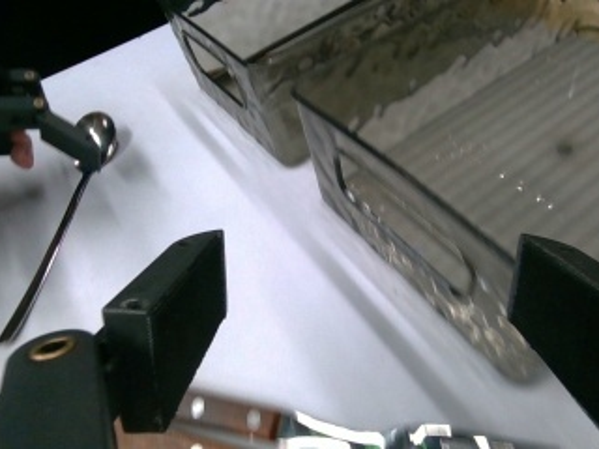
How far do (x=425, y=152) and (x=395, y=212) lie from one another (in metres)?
0.09

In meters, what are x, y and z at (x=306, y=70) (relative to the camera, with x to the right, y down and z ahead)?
(0.004, -0.085, 0.224)

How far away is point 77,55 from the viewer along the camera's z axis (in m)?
0.71

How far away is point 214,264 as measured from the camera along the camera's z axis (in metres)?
0.09

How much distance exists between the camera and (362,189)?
18.7 centimetres

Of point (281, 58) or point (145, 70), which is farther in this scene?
point (145, 70)

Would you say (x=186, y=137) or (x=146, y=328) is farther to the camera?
(x=186, y=137)

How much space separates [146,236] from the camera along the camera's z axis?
26.1 centimetres

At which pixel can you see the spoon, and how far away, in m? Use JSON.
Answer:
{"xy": [57, 232], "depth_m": 0.280}

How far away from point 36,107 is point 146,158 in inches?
2.98

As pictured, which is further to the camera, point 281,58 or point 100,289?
point 100,289

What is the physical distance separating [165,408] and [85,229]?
0.24m

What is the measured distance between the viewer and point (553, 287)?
0.257ft

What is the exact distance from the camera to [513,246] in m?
0.20

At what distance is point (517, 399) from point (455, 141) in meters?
0.16

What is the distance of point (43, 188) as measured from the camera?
0.32 meters

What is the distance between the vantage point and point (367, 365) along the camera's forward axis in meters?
0.18

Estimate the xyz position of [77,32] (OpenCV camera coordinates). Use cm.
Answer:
(-37.0, -32.1, 70.3)
